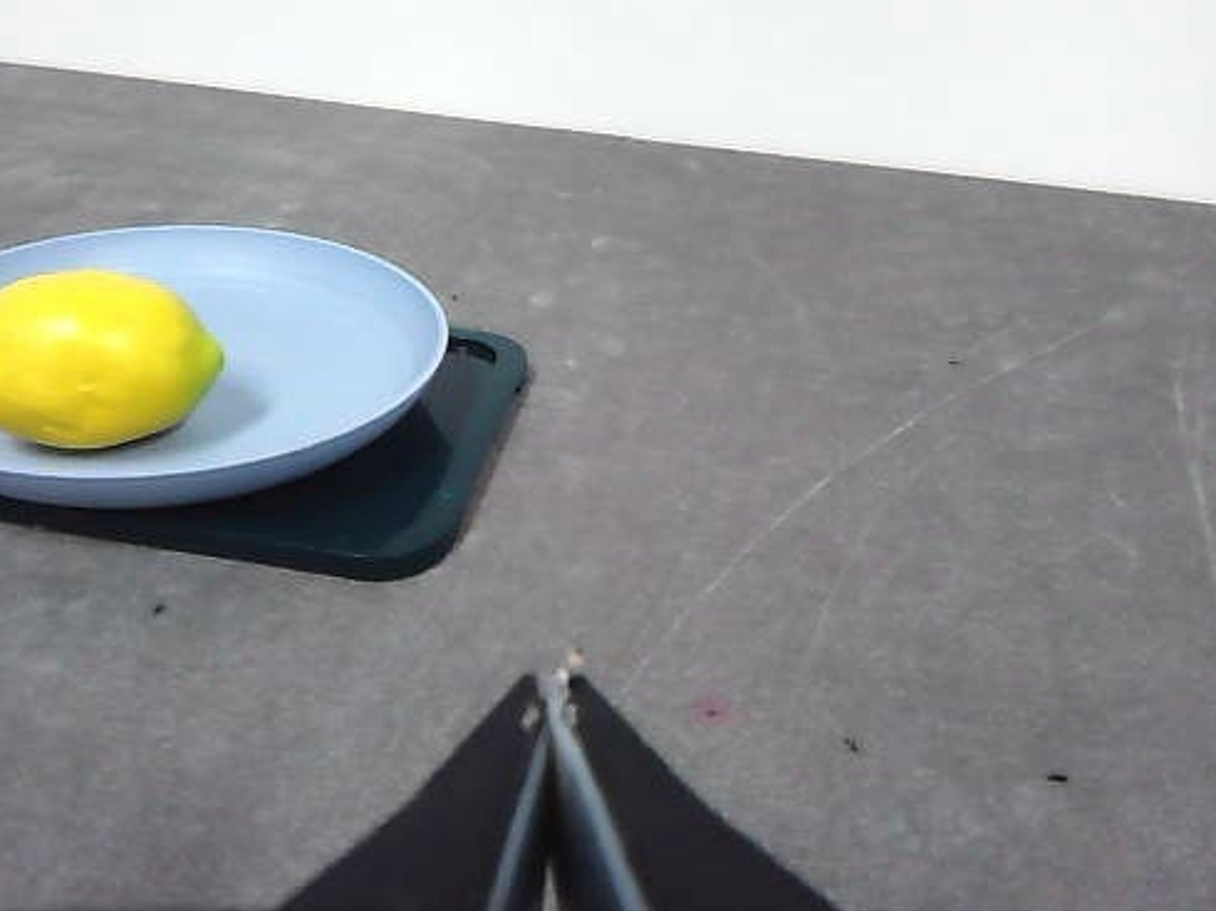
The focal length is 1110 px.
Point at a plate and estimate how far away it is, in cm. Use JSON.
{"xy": [330, 335], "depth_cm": 44.8}
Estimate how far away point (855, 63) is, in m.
0.71
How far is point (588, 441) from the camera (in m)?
0.42
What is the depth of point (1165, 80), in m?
0.68
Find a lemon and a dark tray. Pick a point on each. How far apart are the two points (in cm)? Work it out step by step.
Lemon: at (73, 360), depth ≈ 34.3 cm
Dark tray: at (375, 516), depth ≈ 36.1 cm
Offset across the image ≈ 10.1 cm
Depth offset = 36.1 - 34.3 = 1.8 cm
Distance = sqrt(offset across the image^2 + depth offset^2) = sqrt(10.1^2 + 1.8^2) = 10.3 cm
